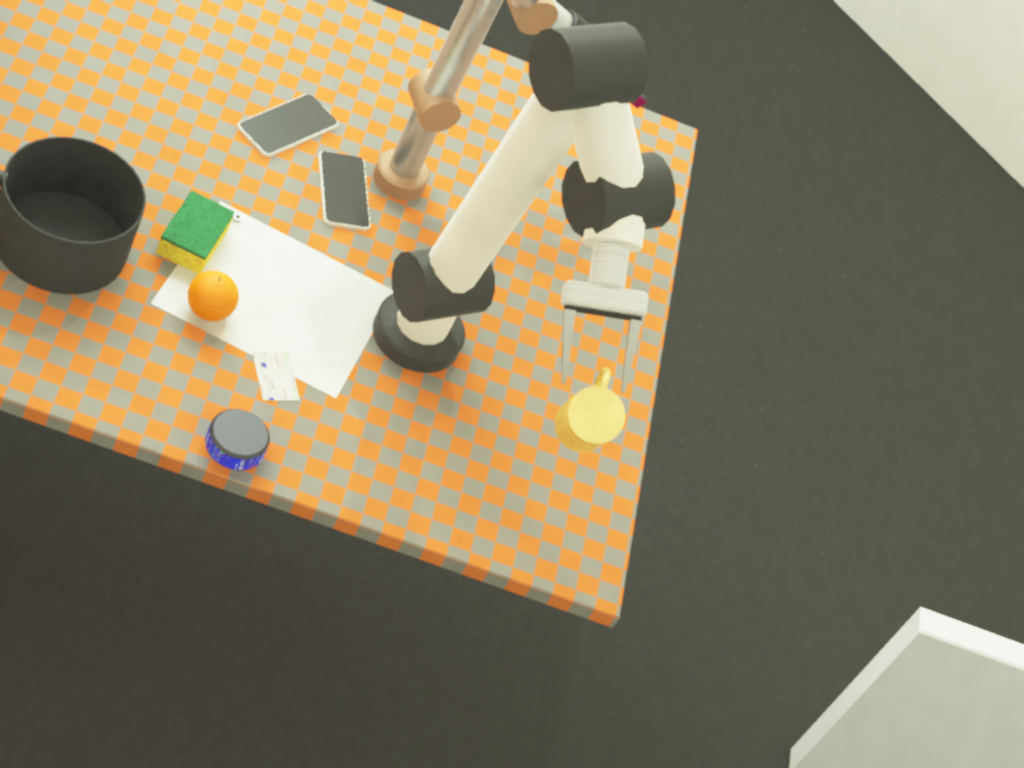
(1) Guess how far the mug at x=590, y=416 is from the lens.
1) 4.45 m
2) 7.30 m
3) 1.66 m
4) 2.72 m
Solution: 4) 2.72 m
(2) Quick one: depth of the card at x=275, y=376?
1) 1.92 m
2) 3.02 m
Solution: 2) 3.02 m
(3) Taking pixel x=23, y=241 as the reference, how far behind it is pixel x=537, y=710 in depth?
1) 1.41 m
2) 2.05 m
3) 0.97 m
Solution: 3) 0.97 m
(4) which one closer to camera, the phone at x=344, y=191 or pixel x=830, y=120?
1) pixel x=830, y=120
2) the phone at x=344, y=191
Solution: 2) the phone at x=344, y=191
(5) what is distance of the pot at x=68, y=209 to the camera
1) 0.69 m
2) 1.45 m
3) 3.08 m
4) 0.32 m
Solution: 3) 3.08 m
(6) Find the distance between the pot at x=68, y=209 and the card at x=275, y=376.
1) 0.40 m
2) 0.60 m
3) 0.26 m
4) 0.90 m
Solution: 1) 0.40 m
